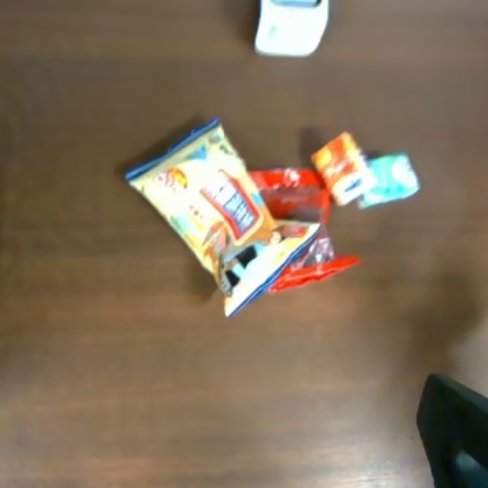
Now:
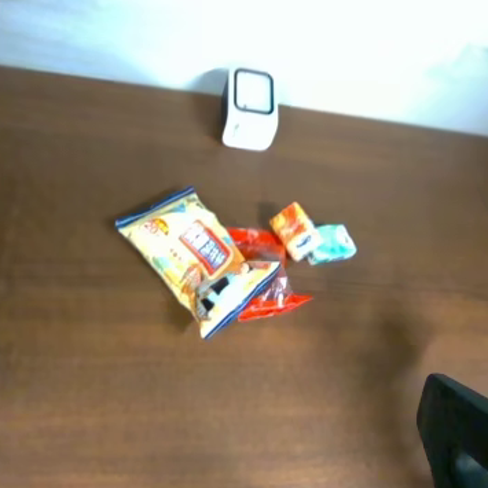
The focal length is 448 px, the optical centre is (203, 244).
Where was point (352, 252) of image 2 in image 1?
[413, 190]
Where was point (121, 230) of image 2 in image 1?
[133, 183]
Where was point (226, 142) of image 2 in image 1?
[260, 49]
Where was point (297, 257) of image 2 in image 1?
[344, 202]
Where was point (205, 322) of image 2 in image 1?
[229, 299]
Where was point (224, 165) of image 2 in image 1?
[259, 81]
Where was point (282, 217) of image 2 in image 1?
[327, 153]
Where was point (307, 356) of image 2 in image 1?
[349, 322]
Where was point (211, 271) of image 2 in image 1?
[237, 233]
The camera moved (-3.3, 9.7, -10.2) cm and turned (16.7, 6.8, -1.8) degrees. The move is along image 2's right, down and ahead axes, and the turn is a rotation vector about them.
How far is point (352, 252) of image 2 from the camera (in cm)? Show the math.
Same point in image 1: (413, 190)
Lens distortion: small
With the camera's turn undone = (413, 190) rotated by (-16.7, -6.8, 1.8) degrees = (352, 327)
Parallax in y = 327 - 252 = 75 px
Pixels from centre = 327 - 244 = 83 px
Depth = (focal length * move down - pixels from centre * move ahead) / parallax = (448 * 9.7 - 83 * (-10.2)) / 75 = (4345.6 - (-846.6)) / 75 = 5192.2 / 75 = 69.2 cm
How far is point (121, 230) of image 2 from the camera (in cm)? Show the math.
Same point in image 1: (133, 183)
Lens distortion: small
With the camera's turn undone = (133, 183) rotated by (-16.7, -6.8, 1.8) degrees = (77, 312)
Parallax in y = 312 - 230 = 82 px
Pixels from centre = 312 - 244 = 68 px
Depth = (focal length * move down - pixels from centre * move ahead) / parallax = (448 * 9.7 - 68 * (-10.2)) / 82 = (4345.6 - (-693.6)) / 82 = 5039.2 / 82 = 61.5 cm
